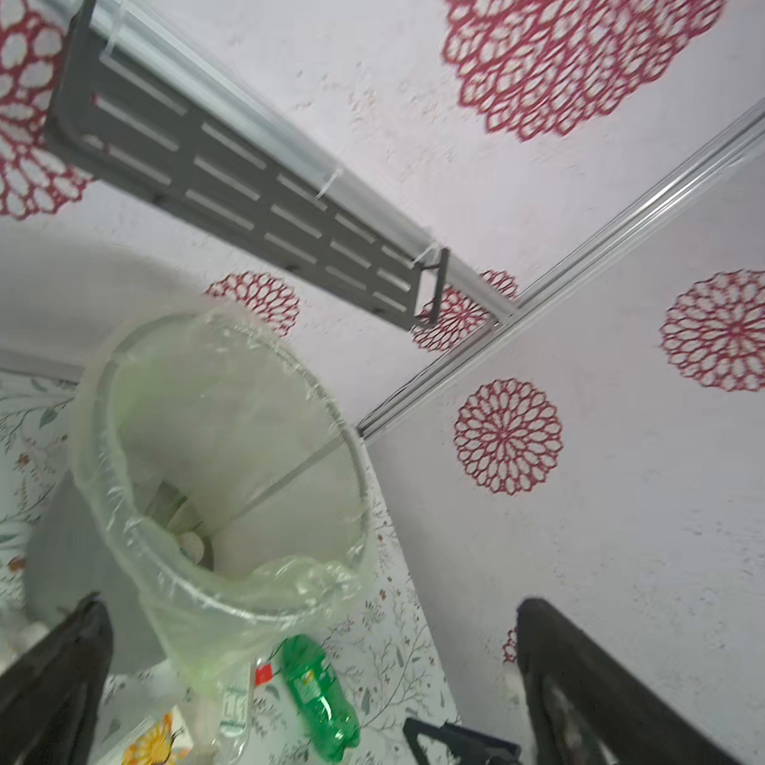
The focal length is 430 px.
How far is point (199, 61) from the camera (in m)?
0.374
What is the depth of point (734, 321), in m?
0.606
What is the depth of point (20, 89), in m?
0.376
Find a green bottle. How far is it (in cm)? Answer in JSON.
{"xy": [332, 723], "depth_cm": 52.8}
